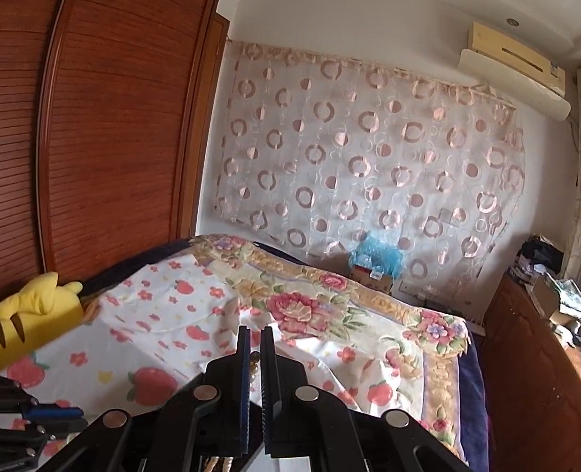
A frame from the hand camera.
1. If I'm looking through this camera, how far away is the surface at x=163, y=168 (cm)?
118.1 centimeters.
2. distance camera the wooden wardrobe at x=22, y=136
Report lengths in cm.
53.5 centimeters.
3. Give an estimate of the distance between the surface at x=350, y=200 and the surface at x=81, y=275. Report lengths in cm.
171.5 centimeters.
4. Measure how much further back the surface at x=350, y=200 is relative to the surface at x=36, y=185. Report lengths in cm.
141.5 centimeters.
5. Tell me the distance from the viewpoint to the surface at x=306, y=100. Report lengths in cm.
192.6 centimeters.
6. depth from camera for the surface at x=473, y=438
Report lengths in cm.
62.3 centimeters.
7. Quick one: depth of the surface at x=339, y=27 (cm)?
170.6 centimeters.
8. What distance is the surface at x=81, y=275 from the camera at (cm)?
87.1 centimeters.
